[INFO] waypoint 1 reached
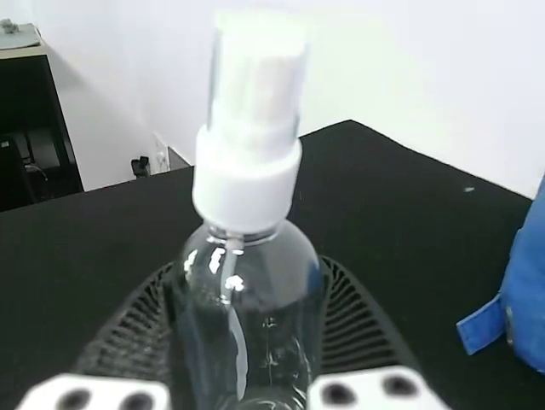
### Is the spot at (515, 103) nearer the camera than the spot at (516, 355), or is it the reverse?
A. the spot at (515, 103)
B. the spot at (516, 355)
B.

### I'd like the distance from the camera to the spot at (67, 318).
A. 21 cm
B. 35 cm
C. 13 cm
A.

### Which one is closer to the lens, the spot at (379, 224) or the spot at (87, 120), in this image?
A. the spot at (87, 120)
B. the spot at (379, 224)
B.

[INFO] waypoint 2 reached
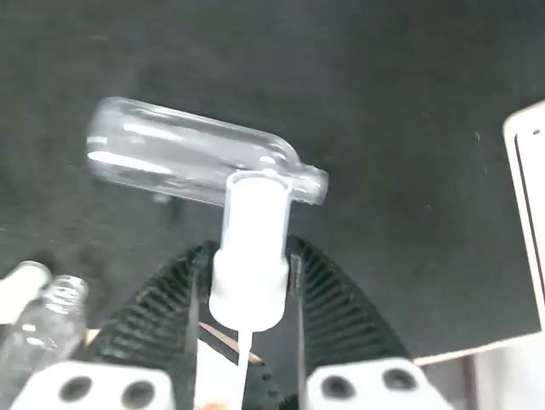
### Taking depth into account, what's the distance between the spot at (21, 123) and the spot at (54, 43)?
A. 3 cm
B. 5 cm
B.

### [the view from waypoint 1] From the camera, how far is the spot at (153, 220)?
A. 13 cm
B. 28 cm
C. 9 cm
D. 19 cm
B.

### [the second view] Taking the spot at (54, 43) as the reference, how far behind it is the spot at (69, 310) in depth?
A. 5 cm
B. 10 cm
A.

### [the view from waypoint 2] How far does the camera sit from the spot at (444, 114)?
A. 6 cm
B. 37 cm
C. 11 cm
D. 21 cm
D.

